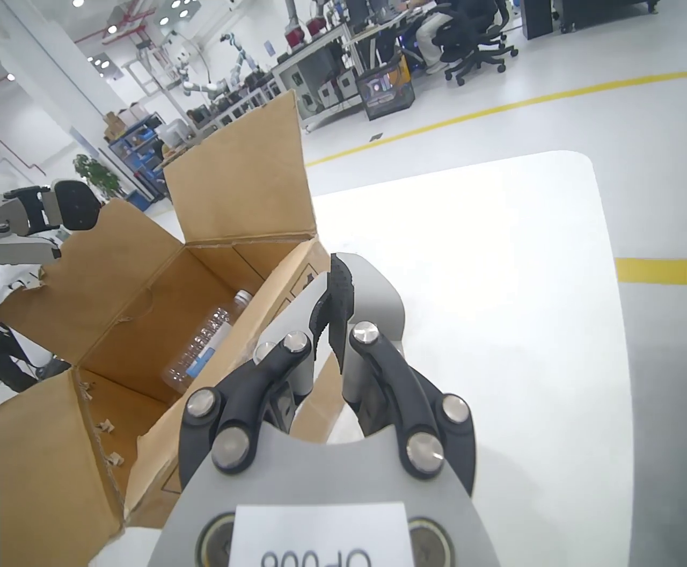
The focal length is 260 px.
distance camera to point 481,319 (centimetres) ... 27.6
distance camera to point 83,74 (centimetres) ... 394.1
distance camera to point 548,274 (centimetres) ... 26.9
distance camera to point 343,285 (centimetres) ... 10.9
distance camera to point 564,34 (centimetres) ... 201.1
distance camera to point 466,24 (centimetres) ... 194.1
